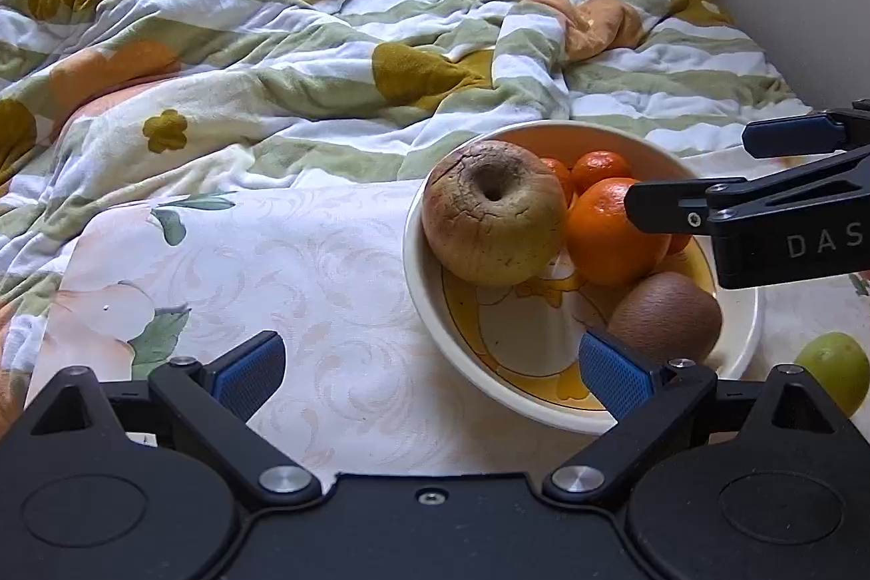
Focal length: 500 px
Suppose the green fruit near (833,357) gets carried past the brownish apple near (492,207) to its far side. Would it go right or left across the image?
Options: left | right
left

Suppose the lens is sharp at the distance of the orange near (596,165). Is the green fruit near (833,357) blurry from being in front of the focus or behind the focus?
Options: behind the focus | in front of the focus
in front of the focus

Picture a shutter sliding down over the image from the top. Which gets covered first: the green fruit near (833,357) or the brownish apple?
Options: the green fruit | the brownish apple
the brownish apple

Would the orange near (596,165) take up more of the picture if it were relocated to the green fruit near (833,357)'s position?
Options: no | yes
yes

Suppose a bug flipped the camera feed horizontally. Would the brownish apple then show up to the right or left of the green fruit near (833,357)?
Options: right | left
right

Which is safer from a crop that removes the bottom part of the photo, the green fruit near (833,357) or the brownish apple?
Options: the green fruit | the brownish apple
the brownish apple

